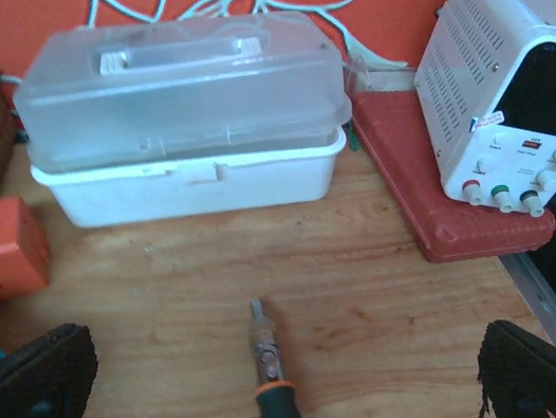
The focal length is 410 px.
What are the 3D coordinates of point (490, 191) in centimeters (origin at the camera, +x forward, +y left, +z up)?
(34.0, -17.9, 1.5)

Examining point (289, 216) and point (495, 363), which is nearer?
point (495, 363)

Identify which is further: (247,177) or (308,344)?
(247,177)

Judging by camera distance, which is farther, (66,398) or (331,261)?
(331,261)

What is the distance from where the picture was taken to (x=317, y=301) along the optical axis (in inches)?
13.30

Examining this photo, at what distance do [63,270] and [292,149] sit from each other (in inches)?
8.73

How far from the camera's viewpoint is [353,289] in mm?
346

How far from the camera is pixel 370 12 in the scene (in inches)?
18.43

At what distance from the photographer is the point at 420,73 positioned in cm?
46.2

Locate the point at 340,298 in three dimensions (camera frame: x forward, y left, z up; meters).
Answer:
(0.339, -0.052, -0.074)

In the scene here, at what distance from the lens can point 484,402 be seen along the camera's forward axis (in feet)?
0.932

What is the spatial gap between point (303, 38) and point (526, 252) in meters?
0.292

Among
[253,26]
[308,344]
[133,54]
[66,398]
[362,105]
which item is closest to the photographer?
[66,398]

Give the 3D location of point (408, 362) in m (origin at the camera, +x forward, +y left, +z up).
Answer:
(0.303, -0.097, -0.113)

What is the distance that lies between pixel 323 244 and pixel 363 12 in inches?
11.06

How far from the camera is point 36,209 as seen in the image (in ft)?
1.314

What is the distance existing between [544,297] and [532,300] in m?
0.014

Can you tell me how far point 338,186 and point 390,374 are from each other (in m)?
0.196

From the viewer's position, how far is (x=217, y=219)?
1.302ft

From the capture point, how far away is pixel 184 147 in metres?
0.334

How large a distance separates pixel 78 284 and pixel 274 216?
7.13 inches

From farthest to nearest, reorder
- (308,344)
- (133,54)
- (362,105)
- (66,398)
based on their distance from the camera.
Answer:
(362,105) → (133,54) → (308,344) → (66,398)

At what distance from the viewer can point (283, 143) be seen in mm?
352
